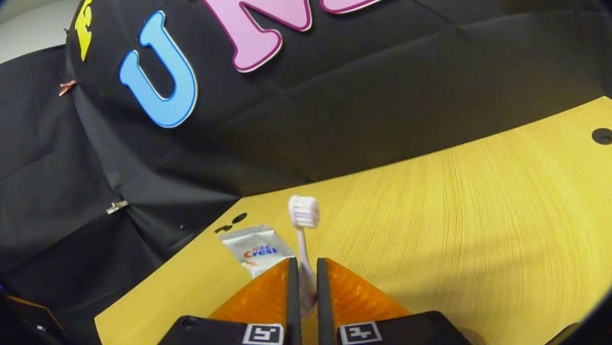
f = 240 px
Determine whether the surface at (x=196, y=152) is positioned farther from the camera than the surface at (x=384, y=254). Reply YES or NO.
Answer:
YES
Determine whether the surface at (x=292, y=87) is positioned farther from the camera than the surface at (x=171, y=204). Reply YES or NO.
Answer:
NO
Determine whether the surface at (x=202, y=155) is positioned farther from the camera than the surface at (x=351, y=54). Reply YES or NO.
Answer:
YES
If I'm looking through this camera, how far away is the surface at (x=427, y=4) in cm? Digits only.
Answer:
23.3
